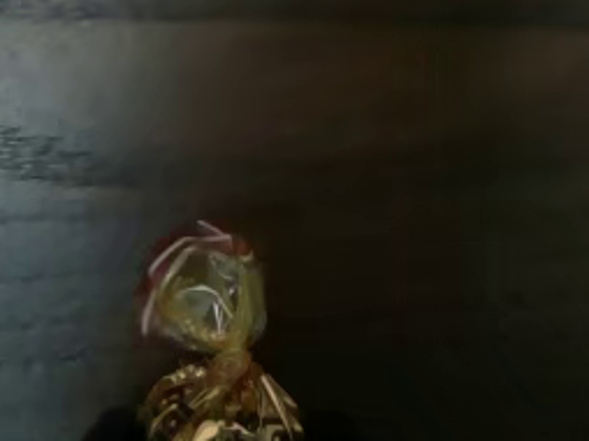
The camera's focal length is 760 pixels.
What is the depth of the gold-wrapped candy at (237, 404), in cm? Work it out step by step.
True size ≈ 1.9 cm
Opposite edges: (142, 406), (295, 404)
Size in pixels = √((295 - 142)² + (406 - 404)²) = 153 px
Distance from the camera = focal length × true size / size in pixels = 760 × 1.9 / 153 = 9.4 cm
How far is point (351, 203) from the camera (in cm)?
9.7
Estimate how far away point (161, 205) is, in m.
0.097
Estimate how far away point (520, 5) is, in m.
0.093
